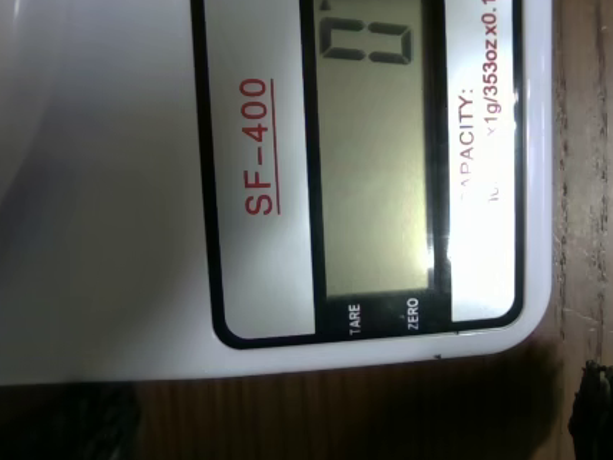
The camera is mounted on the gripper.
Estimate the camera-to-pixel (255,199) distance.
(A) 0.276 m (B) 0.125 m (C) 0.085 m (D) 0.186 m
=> (C) 0.085 m
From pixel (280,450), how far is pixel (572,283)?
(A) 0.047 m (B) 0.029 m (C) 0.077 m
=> (C) 0.077 m
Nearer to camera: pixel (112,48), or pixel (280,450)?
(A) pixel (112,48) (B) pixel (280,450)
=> (A) pixel (112,48)
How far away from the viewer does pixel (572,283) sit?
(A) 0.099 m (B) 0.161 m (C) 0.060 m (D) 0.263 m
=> (A) 0.099 m
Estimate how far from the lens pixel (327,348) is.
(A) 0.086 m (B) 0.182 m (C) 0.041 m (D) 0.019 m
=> (A) 0.086 m
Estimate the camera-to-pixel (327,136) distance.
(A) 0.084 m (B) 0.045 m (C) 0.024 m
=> (A) 0.084 m
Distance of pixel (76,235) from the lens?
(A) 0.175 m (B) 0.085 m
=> (B) 0.085 m
